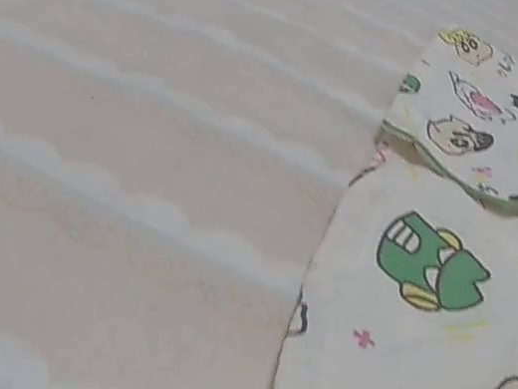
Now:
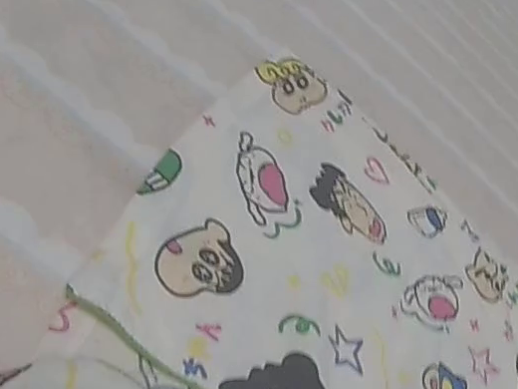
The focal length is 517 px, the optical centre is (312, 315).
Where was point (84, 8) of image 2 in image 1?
out of view
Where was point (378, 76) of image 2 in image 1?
[515, 43]
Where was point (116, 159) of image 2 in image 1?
[357, 80]
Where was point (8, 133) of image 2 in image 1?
[264, 58]
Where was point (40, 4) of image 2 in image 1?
out of view
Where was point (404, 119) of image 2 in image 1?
out of view
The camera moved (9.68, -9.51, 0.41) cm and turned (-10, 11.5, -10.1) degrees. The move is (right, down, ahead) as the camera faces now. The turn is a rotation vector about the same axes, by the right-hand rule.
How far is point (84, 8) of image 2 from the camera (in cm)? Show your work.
In image 1: out of view, so can't triangulate
Estimated depth ≈ 26.3 cm
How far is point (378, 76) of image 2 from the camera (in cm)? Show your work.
In image 1: (515, 43)
Lens distortion: too large to triangulate
Estimated depth ≈ 41.0 cm
